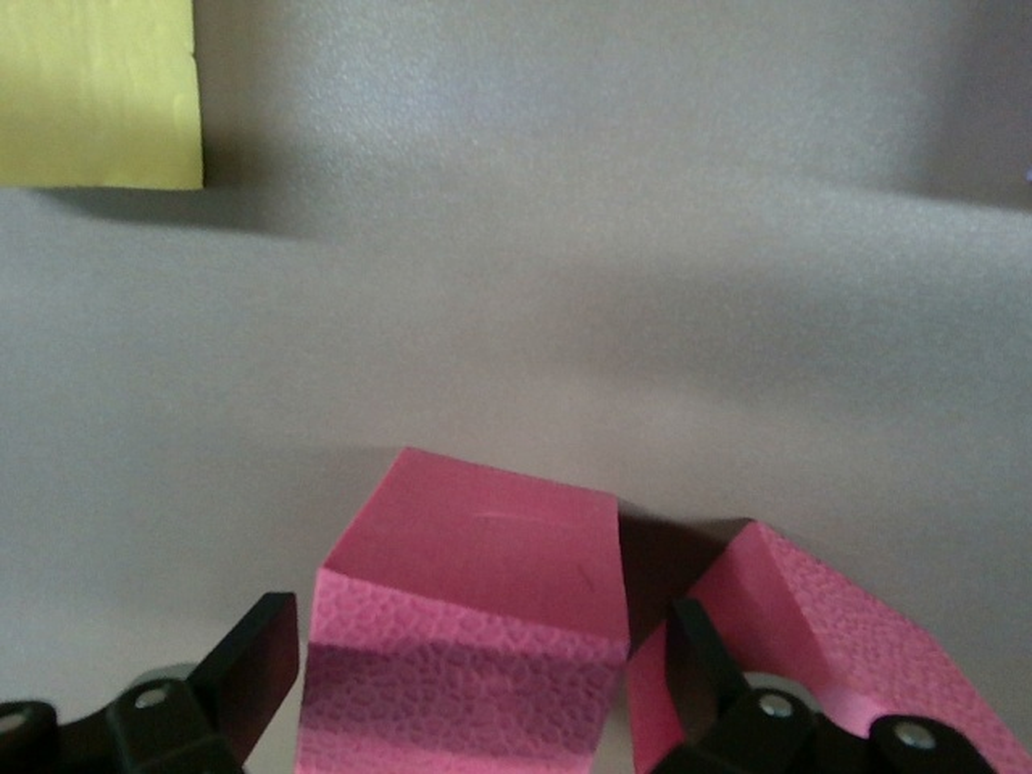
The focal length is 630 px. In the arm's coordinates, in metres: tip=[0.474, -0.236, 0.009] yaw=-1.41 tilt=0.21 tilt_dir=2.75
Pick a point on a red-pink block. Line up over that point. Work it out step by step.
Red-pink block: at (468, 644)
Where the gripper would land: (481, 630)
Error right in the picture ≈ 0.006 m (measured in the arm's xy plane; from this camera angle, the point appears left of the landing spot)
Error up in the picture ≈ 0.030 m (measured in the arm's xy plane; from this camera angle, the point appears below the landing spot)
Picture right, in the arm's axes = (cos(yaw), sin(yaw)) = (cos(-1.41), sin(-1.41)) = (0.160, -0.987)
Picture up, in the arm's axes = (-sin(yaw), cos(yaw)) = (0.987, 0.160)
Move = error right · picture right + error up · picture up = 0.006 · (0.160, -0.987) + 0.030 · (0.987, 0.160) = (0.031, -0.001) m
Goal = tip + move = (0.474, -0.236) + (0.031, -0.001) = (0.505, -0.237) m
Length of the move = √(0.031² + (-0.001)²) = 0.031 m
Lined up to begin with (within 0.02 m)? 0.031 ≥ 0.02, so no
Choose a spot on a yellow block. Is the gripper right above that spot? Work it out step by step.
Yellow block: at (99, 73)
Where the gripper would land: (481, 630)
Error right in the picture ≈ -0.067 m
Error up in the picture ≈ 0.134 m
Picture right, in the arm's axes = (cos(yaw), sin(yaw)) = (cos(-1.41), sin(-1.41)) = (0.160, -0.987)
Picture up, in the arm's axes = (-sin(yaw), cos(yaw)) = (0.987, 0.160)
Move = error right · picture right + error up · picture up = -0.067 · (0.160, -0.987) + 0.134 · (0.987, 0.160) = (0.122, 0.088) m
Goal = tip + move = (0.474, -0.236) + (0.122, 0.088) = (0.596, -0.148) m
Length of the move = √(0.122² + 0.088²) = 0.150 m
Lined up (within 0.02 m)? 0.150 ≥ 0.02, so no
